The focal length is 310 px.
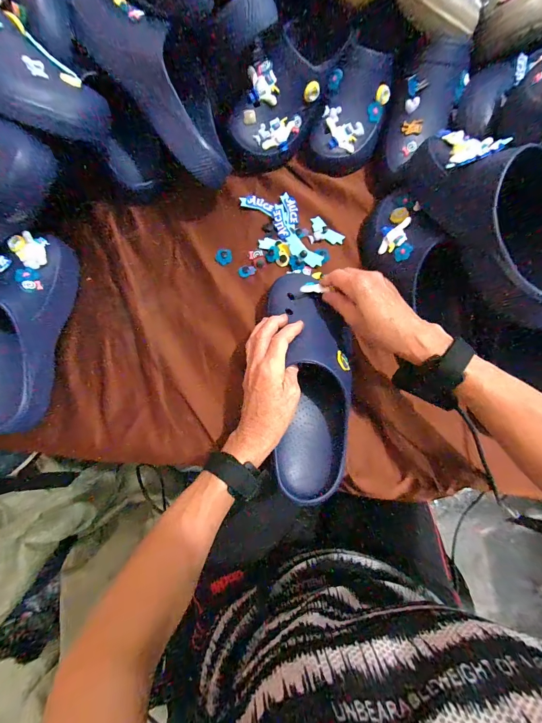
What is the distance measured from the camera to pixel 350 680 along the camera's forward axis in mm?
189

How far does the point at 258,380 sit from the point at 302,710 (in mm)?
243

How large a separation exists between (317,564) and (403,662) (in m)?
0.20

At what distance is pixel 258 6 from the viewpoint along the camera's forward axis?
37.9cm

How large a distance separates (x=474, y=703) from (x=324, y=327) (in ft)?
1.08

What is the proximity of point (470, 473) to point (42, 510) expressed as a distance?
0.88m

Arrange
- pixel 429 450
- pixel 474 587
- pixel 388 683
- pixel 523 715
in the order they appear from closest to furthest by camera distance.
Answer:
pixel 523 715 → pixel 388 683 → pixel 429 450 → pixel 474 587

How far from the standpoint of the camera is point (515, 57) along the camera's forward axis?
1.424 feet

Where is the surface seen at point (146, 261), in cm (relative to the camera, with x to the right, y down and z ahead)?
(-19.6, -15.7, 49.3)

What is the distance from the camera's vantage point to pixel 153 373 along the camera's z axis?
0.45m

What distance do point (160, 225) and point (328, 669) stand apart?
560mm

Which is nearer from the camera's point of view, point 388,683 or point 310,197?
point 388,683

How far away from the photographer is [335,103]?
1.581ft

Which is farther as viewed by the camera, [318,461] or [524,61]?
[524,61]

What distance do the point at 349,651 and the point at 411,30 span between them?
0.69 m

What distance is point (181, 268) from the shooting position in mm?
491

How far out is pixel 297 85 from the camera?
0.46 metres

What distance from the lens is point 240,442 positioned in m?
0.33

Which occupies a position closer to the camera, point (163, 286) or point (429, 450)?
point (429, 450)

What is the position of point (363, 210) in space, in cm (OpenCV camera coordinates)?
(15.1, -24.6, 51.1)

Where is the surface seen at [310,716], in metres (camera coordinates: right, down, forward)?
(0.022, 0.194, 0.172)

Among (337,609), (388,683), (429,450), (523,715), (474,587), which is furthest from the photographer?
(474,587)

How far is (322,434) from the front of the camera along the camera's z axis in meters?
0.40
